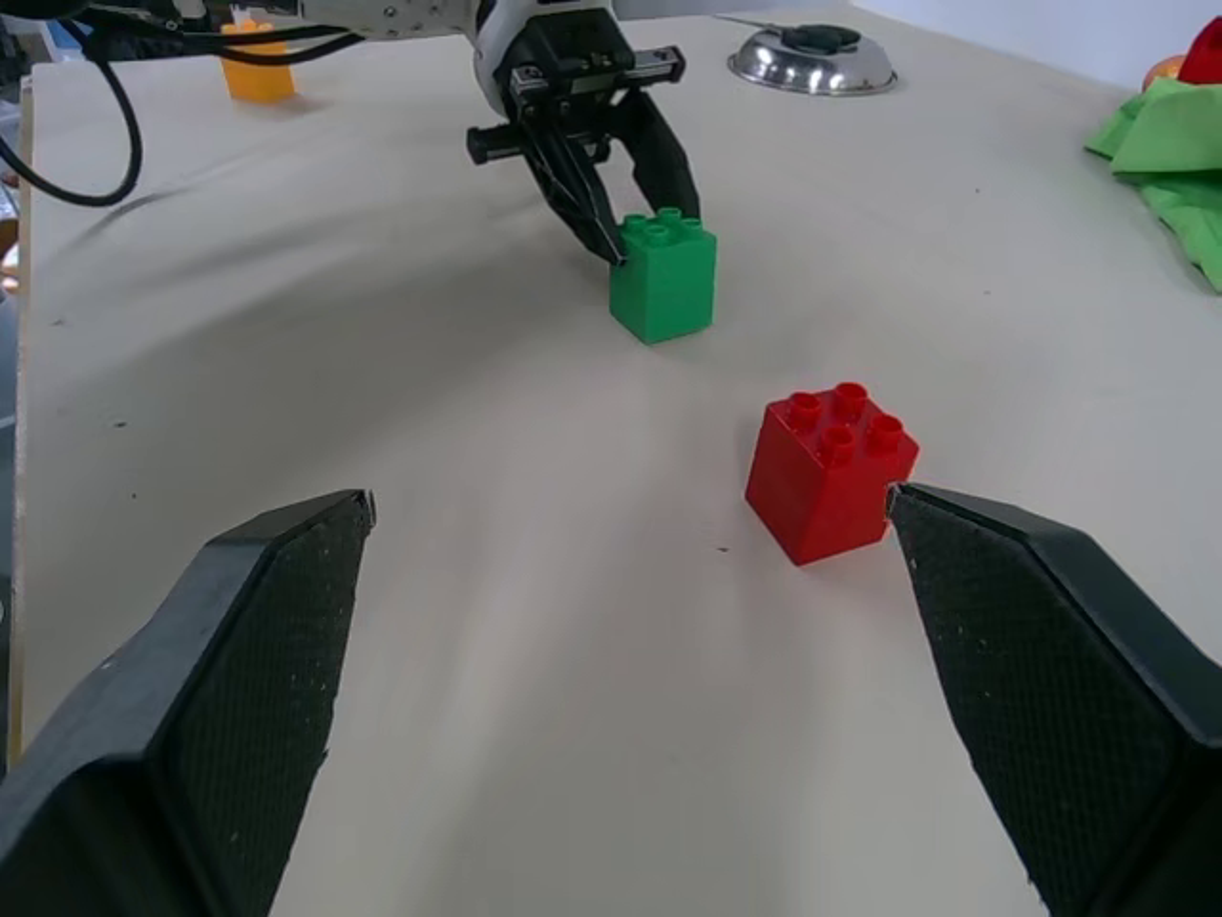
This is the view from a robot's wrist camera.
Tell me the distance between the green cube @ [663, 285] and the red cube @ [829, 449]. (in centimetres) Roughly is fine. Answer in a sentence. I get 12 centimeters.
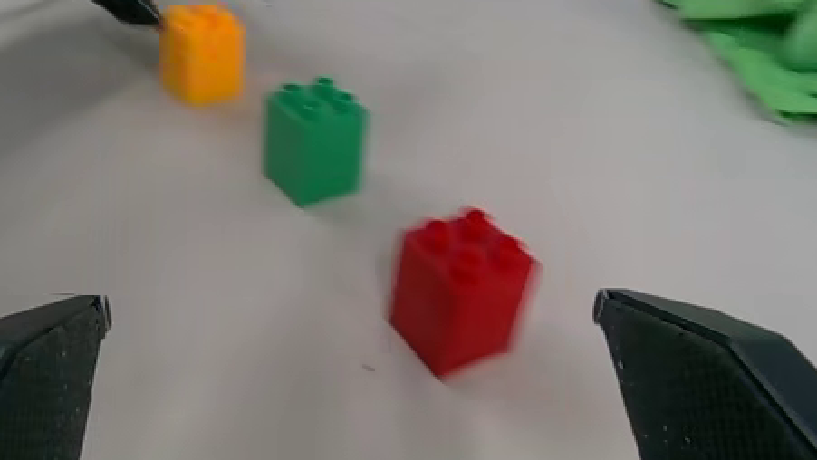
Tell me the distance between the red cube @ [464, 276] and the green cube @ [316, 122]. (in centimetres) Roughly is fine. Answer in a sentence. I get 10 centimeters.
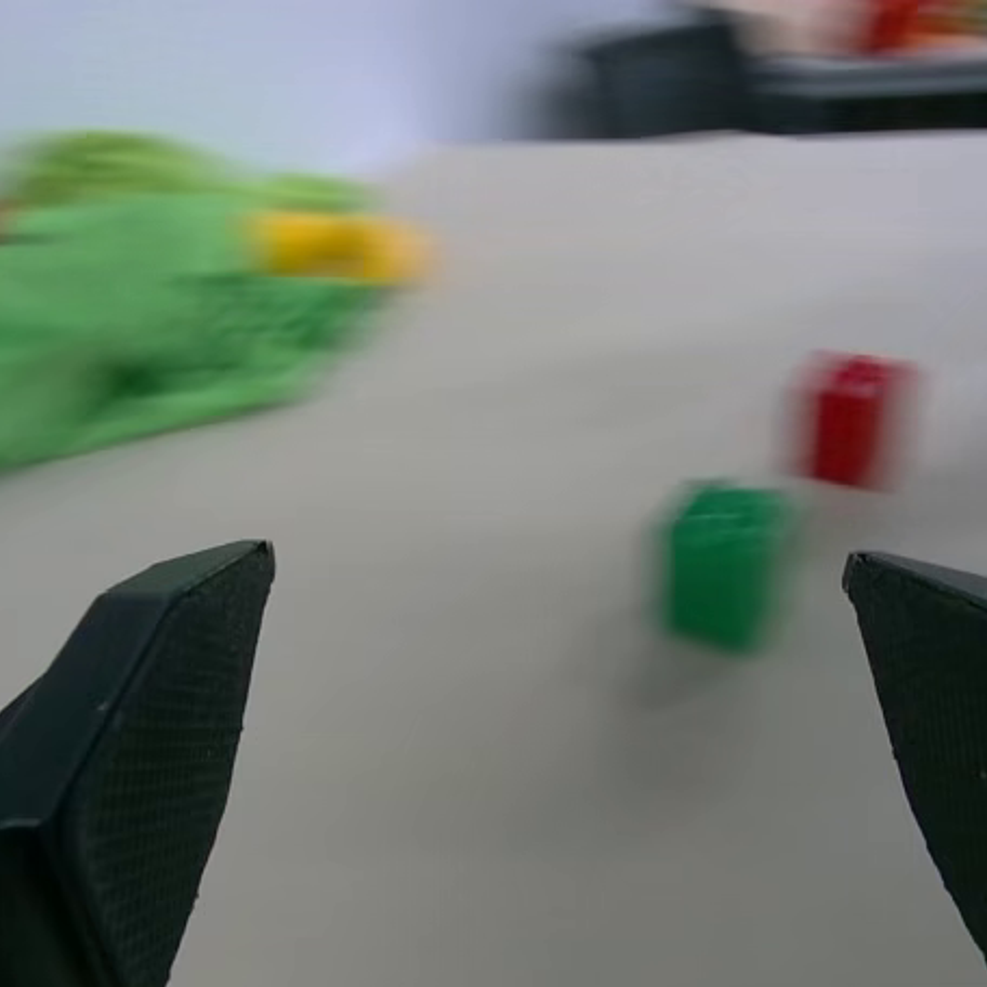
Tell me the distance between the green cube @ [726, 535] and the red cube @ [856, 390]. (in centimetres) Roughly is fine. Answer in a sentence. I get 11 centimeters.
